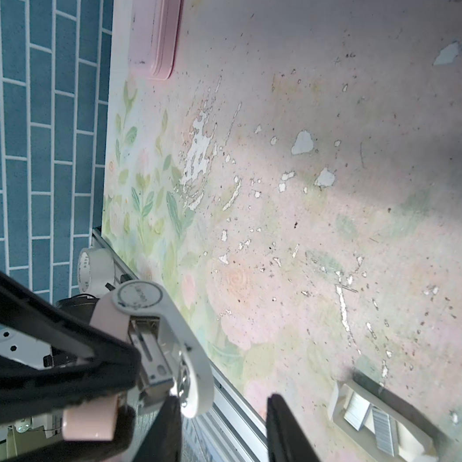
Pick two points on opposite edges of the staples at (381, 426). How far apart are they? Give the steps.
Physical span: about 2.8 cm
Endpoints: (380, 410), (385, 452)
Span in pixels = sqrt((385 - 380)^2 + (452 - 410)^2) = 42 px
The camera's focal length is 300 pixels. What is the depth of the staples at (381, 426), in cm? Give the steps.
Depth = focal length * physical span / span in pixels = 300 * 2.8 / 42 = 20.0 cm
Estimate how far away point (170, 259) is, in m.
0.426
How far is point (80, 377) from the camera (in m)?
0.091
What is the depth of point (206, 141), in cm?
34.6
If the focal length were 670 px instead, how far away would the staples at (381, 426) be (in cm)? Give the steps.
Depth = focal length * physical span / span in pixels = 670 * 2.8 / 42 = 44.7 cm
